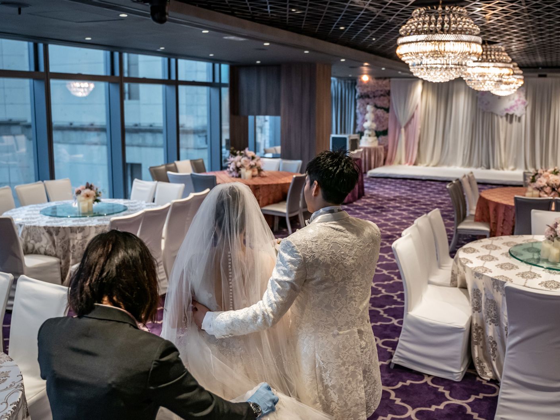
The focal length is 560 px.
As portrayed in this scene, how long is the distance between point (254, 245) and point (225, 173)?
668 centimetres

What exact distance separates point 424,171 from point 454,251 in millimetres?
8320

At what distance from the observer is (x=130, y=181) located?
32.0ft

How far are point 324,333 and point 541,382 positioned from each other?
5.43ft

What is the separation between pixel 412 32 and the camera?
5152 millimetres

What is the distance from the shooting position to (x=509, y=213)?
645cm

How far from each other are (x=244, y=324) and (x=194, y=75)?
940 centimetres

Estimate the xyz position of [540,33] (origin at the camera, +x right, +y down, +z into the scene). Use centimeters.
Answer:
(375, -254, 811)

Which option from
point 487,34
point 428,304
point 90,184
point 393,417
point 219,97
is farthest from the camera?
point 219,97

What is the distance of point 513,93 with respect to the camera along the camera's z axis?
585 inches

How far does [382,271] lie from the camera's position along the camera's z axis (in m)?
6.26

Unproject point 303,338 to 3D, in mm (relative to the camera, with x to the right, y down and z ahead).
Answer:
(93, 518, 2261)

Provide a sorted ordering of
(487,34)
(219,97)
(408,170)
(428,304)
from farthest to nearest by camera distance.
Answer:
(408,170), (219,97), (487,34), (428,304)

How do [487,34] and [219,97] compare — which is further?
[219,97]

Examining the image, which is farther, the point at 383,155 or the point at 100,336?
the point at 383,155

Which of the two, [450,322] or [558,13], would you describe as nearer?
[450,322]

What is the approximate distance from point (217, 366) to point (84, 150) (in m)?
7.53

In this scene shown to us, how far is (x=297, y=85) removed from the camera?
10597 millimetres

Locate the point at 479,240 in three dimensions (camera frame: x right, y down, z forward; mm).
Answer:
(1640, 253, 4628)

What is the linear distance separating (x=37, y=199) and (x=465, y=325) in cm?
502

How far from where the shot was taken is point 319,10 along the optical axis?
6391mm

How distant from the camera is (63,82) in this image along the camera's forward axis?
8448 mm

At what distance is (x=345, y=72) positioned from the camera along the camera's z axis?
13.2 meters
